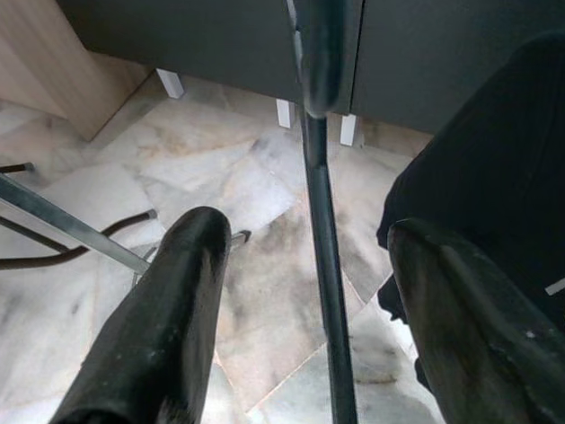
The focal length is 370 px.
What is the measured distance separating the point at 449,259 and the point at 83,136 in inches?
47.10

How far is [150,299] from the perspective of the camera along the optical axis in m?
0.062

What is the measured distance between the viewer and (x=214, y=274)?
0.265 feet

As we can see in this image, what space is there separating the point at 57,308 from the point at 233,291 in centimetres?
42.5

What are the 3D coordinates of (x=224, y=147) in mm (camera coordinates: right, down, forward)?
(-166, -183, 1039)

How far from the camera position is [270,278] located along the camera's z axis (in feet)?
2.783

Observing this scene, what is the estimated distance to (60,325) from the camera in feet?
2.765

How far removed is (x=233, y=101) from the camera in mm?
1122

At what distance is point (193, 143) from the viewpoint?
1.058 m

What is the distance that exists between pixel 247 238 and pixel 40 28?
709mm

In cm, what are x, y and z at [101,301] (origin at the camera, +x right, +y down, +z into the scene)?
(-42.8, 21.3, 86.0)

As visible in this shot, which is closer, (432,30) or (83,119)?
(432,30)

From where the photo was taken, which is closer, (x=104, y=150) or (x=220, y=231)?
(x=220, y=231)

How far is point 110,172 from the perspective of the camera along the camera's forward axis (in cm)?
103.4

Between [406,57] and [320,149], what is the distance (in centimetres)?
60.7

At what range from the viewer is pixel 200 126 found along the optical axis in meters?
1.086

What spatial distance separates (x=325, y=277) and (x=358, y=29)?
1.998 feet

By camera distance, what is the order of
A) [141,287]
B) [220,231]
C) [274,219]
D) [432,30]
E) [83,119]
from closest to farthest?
[141,287] → [220,231] → [432,30] → [274,219] → [83,119]

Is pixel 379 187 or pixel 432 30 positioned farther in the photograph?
pixel 379 187

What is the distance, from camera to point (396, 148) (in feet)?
3.233

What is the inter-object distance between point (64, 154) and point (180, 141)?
1.169 ft

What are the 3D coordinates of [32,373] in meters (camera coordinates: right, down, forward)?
(-0.551, 0.356, 0.798)

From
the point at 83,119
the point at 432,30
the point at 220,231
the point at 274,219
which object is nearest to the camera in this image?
the point at 220,231
